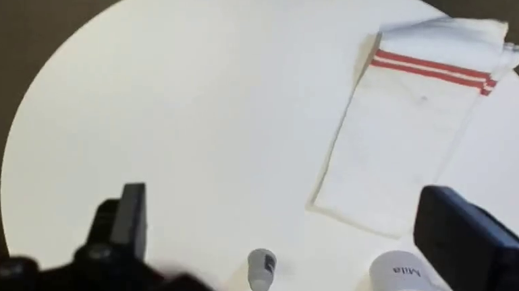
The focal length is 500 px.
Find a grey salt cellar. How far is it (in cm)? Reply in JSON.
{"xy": [262, 269], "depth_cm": 77.3}
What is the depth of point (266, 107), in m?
0.733
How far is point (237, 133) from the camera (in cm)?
75.8
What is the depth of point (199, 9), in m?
0.710
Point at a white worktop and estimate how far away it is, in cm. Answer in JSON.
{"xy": [186, 98], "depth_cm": 75.9}
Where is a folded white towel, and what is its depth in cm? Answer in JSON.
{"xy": [395, 146], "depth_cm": 69.4}
